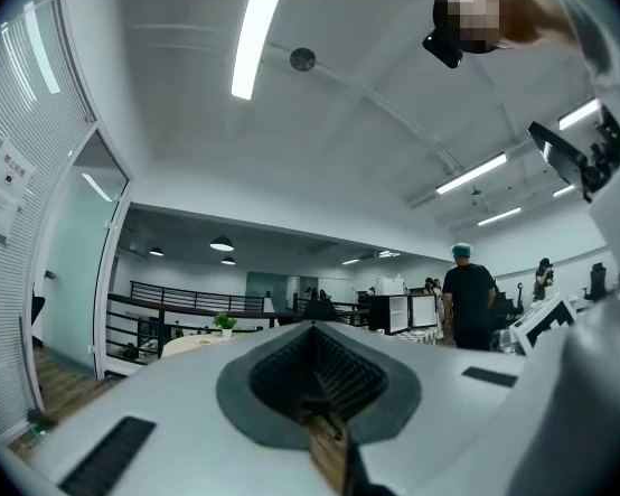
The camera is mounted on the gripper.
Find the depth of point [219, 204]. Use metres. 2.07 meters.
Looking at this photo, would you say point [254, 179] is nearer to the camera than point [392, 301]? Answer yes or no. No.
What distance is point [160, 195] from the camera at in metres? 1.73 meters.
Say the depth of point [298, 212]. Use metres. 2.55 meters.
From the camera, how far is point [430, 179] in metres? 3.22 meters.
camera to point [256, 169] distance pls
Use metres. 2.44 meters.
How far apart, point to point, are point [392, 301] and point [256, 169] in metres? 2.71 meters.
